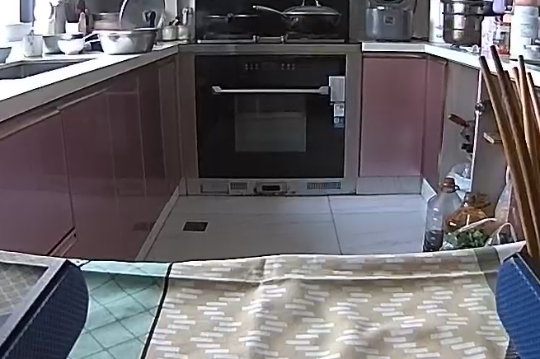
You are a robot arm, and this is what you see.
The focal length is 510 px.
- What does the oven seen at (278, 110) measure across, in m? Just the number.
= 0.81
